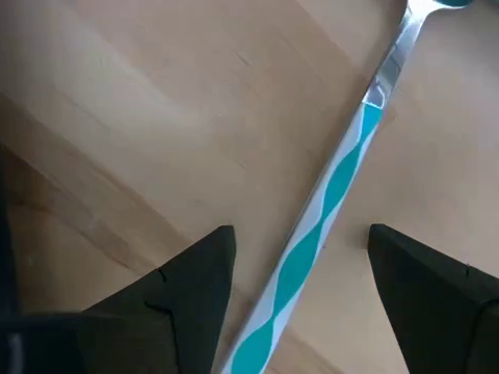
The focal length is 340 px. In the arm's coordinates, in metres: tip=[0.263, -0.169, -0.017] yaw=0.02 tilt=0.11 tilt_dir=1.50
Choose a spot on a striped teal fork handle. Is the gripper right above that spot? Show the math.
Striped teal fork handle: pixel (331, 197)
Where the gripper would land: (309, 242)
Offset right in the image ≈ 0.005 m
Offset up in the image ≈ 0.016 m
Image right, in the arm's axes = (cos(yaw), sin(yaw)) = (cos(0.02), sin(0.02)) = (1.000, 0.020)
Image up, in the arm's axes = (-sin(yaw), cos(yaw)) = (-0.020, 1.000)
Move = offset right * image right + offset up * image up = 0.005 * (1.000, 0.020) + 0.016 * (-0.020, 1.000) = (0.005, 0.016) m
Target = tip + move = (0.263, -0.169) + (0.005, 0.016) = (0.268, -0.153) m
Distance to move = sqrt(0.005^2 + 0.016^2) = 0.017 m
Lined up (within 0.02 m)? 0.017 < 0.02, so yes
